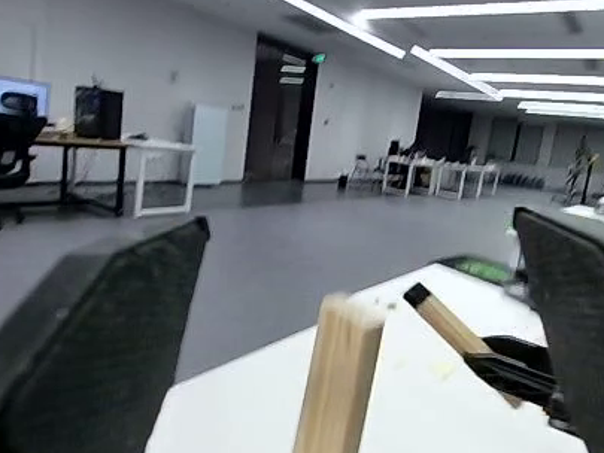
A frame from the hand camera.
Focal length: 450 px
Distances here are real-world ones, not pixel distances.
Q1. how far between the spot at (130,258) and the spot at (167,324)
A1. 0.6 in.

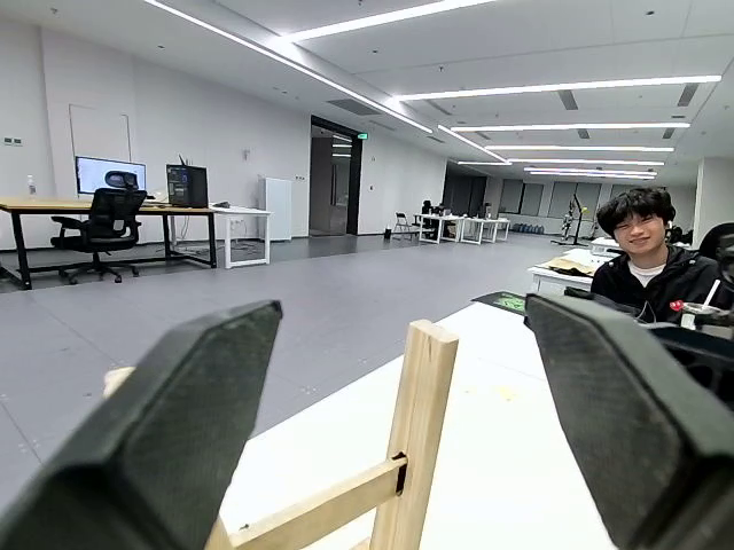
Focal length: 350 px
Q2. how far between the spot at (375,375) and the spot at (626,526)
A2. 21.9 in.

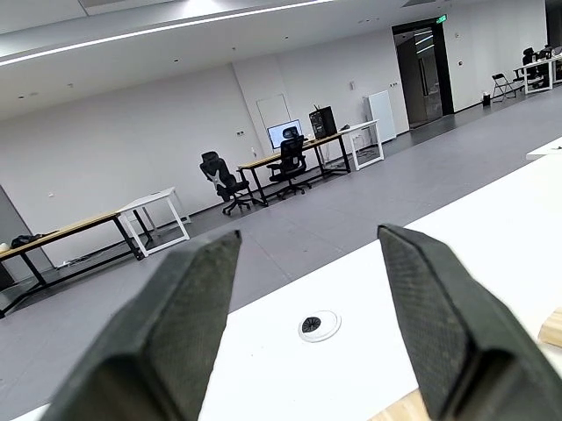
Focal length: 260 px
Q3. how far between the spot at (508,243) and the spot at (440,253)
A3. 18.4 in.

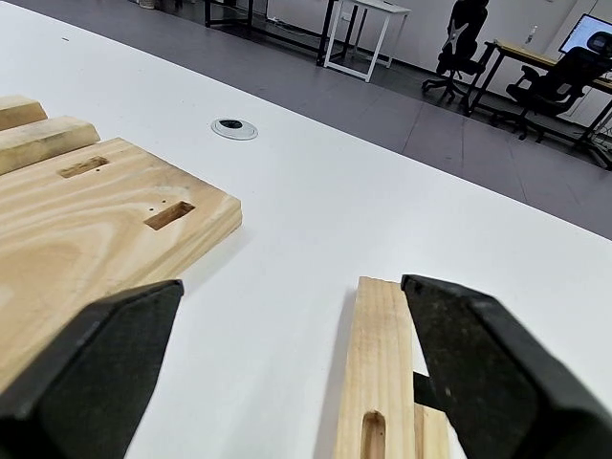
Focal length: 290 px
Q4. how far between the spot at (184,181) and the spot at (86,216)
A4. 2.8 in.

